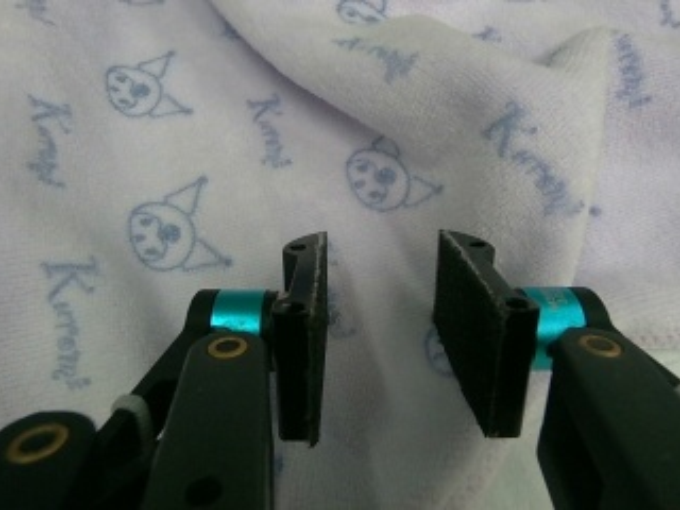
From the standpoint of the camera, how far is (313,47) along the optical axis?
0.455ft

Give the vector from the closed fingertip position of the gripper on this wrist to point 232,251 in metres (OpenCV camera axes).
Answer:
(-0.036, -0.007, 0.008)

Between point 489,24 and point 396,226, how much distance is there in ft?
0.248

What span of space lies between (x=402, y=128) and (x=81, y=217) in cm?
9.0

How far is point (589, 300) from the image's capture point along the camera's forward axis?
0.269ft

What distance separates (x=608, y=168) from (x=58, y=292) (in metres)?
0.149

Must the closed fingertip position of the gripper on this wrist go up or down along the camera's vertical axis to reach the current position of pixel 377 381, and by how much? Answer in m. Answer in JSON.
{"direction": "down", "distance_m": 0.023}

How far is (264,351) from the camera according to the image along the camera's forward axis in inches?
2.69

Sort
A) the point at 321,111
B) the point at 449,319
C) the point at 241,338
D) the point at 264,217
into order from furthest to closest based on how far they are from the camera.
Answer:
the point at 321,111 > the point at 264,217 > the point at 449,319 > the point at 241,338

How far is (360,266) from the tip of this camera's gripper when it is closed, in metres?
0.020

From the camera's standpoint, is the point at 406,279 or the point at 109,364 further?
the point at 406,279

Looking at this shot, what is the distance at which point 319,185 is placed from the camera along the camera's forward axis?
0.472 feet

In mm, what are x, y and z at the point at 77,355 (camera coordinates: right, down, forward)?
(-58, 22, 100)

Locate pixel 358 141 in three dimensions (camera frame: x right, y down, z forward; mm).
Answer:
(6, -36, 146)

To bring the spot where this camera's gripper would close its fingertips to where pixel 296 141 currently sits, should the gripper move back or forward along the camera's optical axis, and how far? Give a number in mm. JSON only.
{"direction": "forward", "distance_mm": 38}

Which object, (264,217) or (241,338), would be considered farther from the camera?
(264,217)

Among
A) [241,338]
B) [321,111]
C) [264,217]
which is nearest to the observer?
[241,338]

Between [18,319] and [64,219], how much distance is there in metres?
0.028

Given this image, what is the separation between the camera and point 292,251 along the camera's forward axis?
3.82 inches

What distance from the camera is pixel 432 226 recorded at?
0.423 ft

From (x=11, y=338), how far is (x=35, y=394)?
13 millimetres

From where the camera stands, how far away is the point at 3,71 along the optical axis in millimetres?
145

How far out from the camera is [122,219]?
12.2 cm

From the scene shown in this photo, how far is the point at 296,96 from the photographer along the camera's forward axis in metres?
0.153

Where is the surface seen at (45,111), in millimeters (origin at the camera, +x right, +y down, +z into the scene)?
(-81, -40, 125)

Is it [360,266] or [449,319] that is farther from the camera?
[360,266]
